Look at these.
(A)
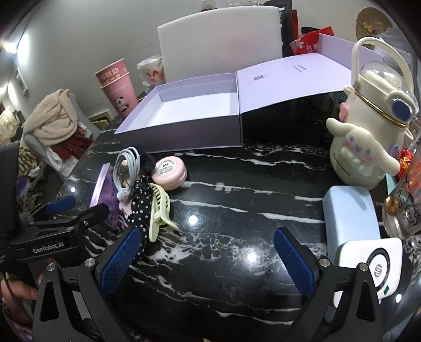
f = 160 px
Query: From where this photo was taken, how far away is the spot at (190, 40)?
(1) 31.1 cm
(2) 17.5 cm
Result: (1)
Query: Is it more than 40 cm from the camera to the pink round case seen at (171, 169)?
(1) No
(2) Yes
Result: (1)
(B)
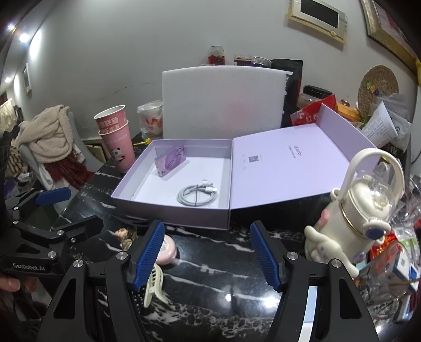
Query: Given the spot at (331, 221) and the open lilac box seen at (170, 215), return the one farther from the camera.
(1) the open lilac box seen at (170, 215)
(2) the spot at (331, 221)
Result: (1)
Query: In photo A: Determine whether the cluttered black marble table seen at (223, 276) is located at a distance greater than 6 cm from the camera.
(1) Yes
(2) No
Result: (1)
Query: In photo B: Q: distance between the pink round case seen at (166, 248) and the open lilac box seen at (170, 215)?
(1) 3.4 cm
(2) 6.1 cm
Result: (2)
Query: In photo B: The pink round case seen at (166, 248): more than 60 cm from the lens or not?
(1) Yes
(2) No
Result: (2)
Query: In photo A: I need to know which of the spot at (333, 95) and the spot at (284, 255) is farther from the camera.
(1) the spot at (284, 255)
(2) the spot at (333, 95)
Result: (2)
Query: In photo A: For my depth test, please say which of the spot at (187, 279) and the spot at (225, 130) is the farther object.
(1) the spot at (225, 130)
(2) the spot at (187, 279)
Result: (1)
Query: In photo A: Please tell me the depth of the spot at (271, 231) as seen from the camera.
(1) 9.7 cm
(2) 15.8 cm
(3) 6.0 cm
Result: (2)
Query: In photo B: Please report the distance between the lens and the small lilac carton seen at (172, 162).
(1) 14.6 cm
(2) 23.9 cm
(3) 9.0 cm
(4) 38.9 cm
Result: (4)
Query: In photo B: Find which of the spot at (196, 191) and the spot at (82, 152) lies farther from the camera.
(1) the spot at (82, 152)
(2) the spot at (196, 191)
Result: (1)
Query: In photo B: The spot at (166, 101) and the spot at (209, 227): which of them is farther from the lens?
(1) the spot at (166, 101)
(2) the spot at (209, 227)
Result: (1)
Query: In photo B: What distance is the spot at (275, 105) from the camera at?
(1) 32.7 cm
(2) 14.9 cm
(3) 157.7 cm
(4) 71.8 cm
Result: (1)
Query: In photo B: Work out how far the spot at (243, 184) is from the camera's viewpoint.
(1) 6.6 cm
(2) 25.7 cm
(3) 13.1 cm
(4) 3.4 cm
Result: (2)
